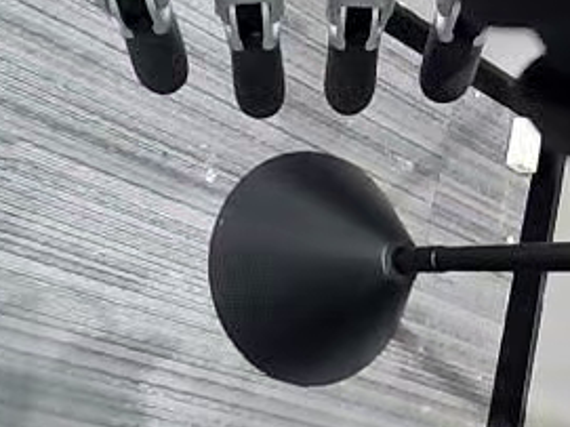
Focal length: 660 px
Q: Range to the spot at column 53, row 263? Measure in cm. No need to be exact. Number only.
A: 55
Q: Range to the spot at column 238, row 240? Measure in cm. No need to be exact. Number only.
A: 63
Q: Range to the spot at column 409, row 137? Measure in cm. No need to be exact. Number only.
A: 77
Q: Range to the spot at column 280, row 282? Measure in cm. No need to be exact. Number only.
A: 64
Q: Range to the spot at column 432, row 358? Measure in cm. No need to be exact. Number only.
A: 77
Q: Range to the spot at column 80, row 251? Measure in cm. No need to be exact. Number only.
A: 56
